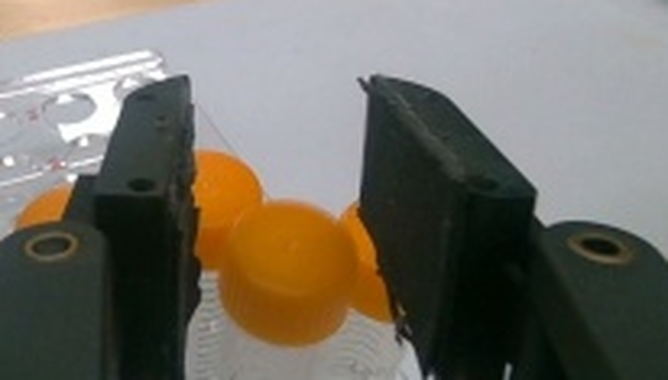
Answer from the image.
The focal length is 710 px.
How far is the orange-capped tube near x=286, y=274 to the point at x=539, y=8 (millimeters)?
My estimate is 407 millimetres.

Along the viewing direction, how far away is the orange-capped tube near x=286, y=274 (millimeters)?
Close to 99 millimetres.

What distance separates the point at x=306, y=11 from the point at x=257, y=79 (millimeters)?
Roughly 79 millimetres.

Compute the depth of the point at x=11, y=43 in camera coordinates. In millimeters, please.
Depth: 353 millimetres.

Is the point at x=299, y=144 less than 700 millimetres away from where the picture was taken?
yep

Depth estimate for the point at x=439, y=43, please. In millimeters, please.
Estimated at 413 millimetres.

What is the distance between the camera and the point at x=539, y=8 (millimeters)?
Roughly 462 millimetres from the viewpoint.

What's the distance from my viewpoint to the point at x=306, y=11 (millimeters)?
419 millimetres from the camera.

